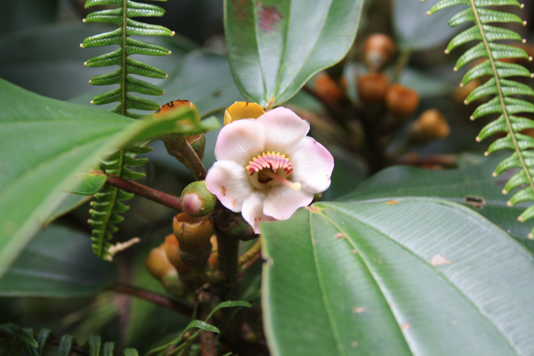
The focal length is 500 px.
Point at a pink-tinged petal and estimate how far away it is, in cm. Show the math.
Position in the image: (312, 165)
Edge pixels: (304, 137), (319, 192)
Size in pixels = √((319 − 304)² + (192 − 137)²) = 57 px
Actual size ≈ 1.4 cm
Depth = focal length × actual size / size in pixels = 500 × 1.4 / 57 = 12.3 cm
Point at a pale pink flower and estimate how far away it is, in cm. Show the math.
Position in the image: (268, 167)
Edge pixels: (206, 186), (327, 150)
Size in pixels = √((327 − 206)² + (186 − 150)²) = 126 px
Actual size ≈ 3.1 cm
Depth = focal length × actual size / size in pixels = 500 × 3.1 / 126 = 12.3 cm
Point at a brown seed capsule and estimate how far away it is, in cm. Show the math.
Position in the image: (193, 239)
Edge pixels: (186, 213), (199, 270)
Size in pixels = √((199 − 186)² + (270 − 213)²) = 58 px
Actual size ≈ 1.4 cm
Depth = focal length × actual size / size in pixels = 500 × 1.4 / 58 = 12.1 cm
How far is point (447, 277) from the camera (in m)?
0.10
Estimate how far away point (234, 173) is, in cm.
11.8
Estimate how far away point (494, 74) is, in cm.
13.4
